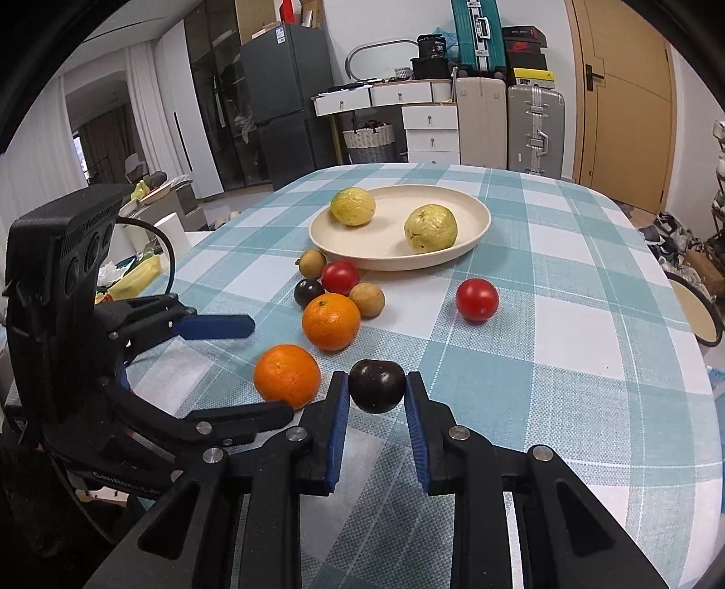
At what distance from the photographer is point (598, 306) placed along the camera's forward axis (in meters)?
0.190

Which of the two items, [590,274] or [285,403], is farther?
[590,274]

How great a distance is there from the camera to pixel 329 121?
1775mm

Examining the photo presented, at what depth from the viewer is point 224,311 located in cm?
25.5

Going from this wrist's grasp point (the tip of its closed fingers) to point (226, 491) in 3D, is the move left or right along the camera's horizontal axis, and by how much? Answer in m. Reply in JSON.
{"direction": "left", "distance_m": 0.042}

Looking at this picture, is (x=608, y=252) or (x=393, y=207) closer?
(x=608, y=252)

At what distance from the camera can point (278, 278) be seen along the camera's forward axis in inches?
11.14

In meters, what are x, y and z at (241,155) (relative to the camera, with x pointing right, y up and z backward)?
(-1.311, 1.532, -2.168)

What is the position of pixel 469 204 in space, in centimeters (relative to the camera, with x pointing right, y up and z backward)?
(11.8, 13.5, -31.5)

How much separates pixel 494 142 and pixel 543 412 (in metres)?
1.808

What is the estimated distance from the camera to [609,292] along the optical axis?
0.199 metres

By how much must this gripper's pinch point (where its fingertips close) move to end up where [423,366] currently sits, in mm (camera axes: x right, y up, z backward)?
(31, 1, -49)

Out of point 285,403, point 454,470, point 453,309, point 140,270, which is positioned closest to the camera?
point 454,470

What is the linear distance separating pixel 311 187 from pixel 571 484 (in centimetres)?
61.2

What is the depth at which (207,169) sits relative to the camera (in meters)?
2.383

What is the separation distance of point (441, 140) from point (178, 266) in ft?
5.646

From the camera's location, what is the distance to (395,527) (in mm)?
106

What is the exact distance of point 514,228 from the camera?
30.3 centimetres

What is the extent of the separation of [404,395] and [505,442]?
7.1 centimetres

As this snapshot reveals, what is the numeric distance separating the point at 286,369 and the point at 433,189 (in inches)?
12.46

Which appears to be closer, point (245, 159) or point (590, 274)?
point (590, 274)

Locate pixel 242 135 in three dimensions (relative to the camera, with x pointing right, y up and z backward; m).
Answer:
(-1.251, 1.664, -2.005)

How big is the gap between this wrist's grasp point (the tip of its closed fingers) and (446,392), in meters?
0.055

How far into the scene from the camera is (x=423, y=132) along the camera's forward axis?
4.990 ft

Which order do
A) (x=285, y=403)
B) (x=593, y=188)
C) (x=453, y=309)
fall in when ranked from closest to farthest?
(x=285, y=403) → (x=453, y=309) → (x=593, y=188)

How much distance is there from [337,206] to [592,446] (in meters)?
0.337

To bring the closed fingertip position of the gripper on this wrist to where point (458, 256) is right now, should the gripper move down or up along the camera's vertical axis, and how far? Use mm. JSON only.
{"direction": "up", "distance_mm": 87}
